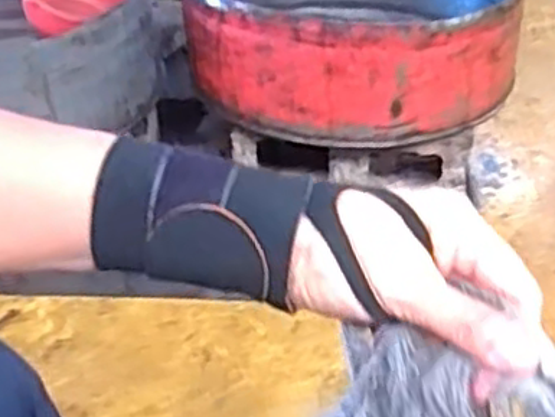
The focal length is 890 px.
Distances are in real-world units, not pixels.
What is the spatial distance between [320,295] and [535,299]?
0.085 metres

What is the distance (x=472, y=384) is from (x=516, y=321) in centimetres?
3.1

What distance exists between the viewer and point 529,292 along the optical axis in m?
0.347

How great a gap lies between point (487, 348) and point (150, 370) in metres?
0.926

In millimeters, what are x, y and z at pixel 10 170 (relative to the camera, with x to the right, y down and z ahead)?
(-104, -15, 361)

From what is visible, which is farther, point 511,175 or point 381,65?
point 511,175

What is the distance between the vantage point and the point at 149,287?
140.9 cm

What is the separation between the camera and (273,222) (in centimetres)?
34.7

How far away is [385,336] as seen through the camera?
370mm

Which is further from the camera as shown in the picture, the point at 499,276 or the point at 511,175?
the point at 511,175

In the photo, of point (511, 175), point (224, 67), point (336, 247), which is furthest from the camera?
point (511, 175)

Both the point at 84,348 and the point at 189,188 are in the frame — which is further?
the point at 84,348

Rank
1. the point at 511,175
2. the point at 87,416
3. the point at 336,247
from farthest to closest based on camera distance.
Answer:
the point at 511,175 → the point at 87,416 → the point at 336,247

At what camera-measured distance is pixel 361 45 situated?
3.963ft

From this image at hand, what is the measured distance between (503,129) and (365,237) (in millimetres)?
1383

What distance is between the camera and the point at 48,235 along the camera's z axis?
364mm

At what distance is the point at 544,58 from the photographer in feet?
6.103

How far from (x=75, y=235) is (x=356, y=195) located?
0.113 m

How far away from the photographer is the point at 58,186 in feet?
1.186

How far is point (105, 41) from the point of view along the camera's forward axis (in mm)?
1268

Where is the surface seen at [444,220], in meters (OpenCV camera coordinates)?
(0.066, 0.005, 0.349)

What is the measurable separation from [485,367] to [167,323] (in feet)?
3.202

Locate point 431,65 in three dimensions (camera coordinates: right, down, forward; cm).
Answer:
(21.6, -20.0, 122.5)
